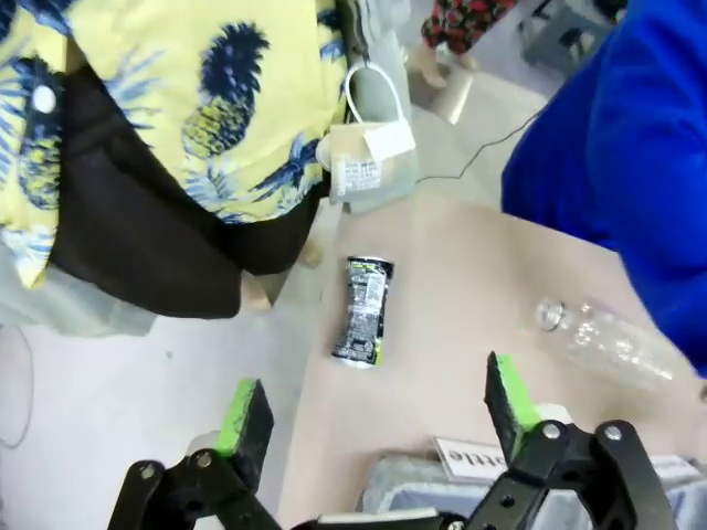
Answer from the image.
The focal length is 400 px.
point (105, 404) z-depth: 43.6 in.
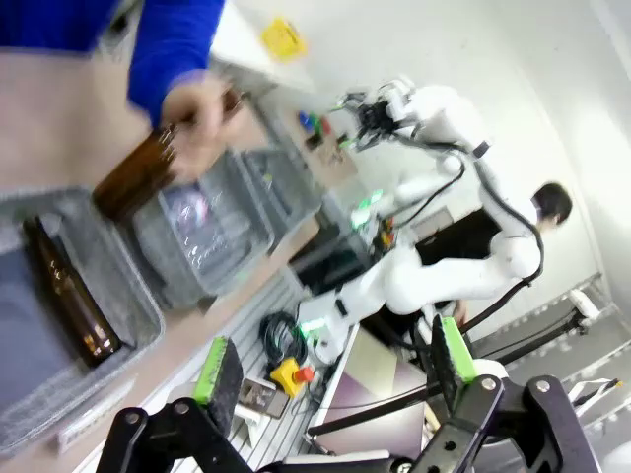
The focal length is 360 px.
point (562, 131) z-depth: 101.2 in.
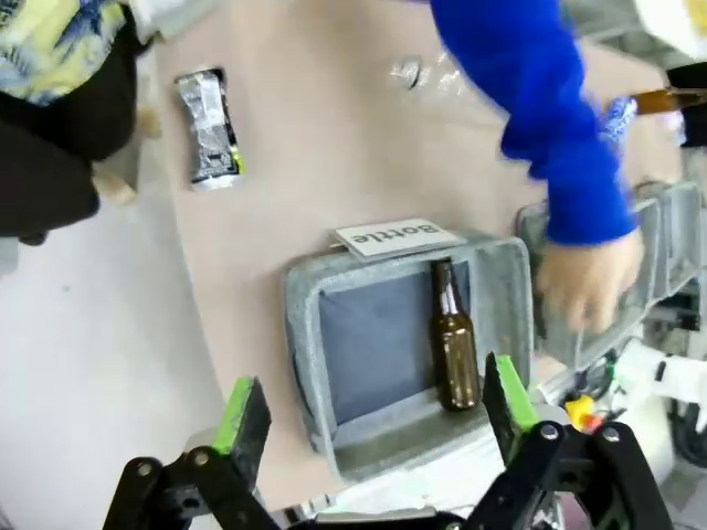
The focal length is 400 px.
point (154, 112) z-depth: 40.7 in.
